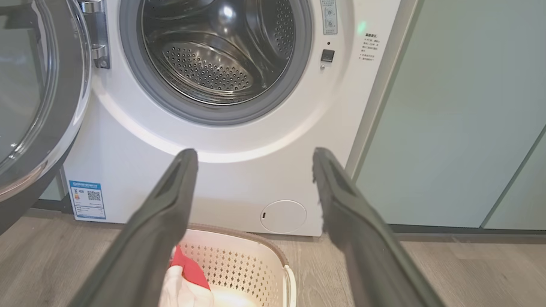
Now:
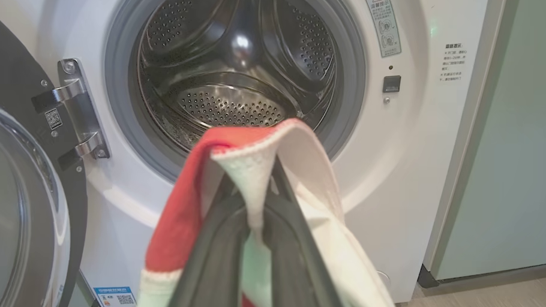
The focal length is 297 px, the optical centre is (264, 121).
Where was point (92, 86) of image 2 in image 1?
[109, 9]
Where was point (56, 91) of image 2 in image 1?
[84, 4]
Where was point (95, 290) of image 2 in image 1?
[69, 183]
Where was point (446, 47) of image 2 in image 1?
[366, 35]
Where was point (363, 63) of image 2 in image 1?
[310, 35]
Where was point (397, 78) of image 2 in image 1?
[332, 52]
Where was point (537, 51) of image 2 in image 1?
[429, 52]
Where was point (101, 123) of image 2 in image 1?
[109, 39]
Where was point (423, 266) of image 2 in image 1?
hidden
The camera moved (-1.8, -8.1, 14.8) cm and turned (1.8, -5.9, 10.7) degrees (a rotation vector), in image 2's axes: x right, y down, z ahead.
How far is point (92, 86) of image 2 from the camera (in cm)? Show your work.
In image 1: (109, 9)
Lens distortion: small
Corrected for the turn = (109, 9) rotated by (-1.8, 5.9, -10.7) degrees = (131, 51)
Shift in x = 131 - 92 = 39 px
Pixels from centre = 131 - 264 = -133 px
Depth = (focal length * move right - pixels from centre * move ahead) / shift = (297 * (-1.8) - (-133) * 14.8) / 39 = (-534.6 - (-1968.4)) / 39 = 1433.8 / 39 = 36.8 cm
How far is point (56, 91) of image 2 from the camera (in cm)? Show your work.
In image 1: (84, 4)
Lens distortion: small
Corrected for the turn = (84, 4) rotated by (-1.8, 5.9, -10.7) degrees = (109, 51)
Shift in x = 109 - 56 = 53 px
Pixels from centre = 109 - 264 = -155 px
Depth = (focal length * move right - pixels from centre * move ahead) / shift = (297 * (-1.8) - (-155) * 14.8) / 53 = (-534.6 - (-2294)) / 53 = 1759.4 / 53 = 33.2 cm
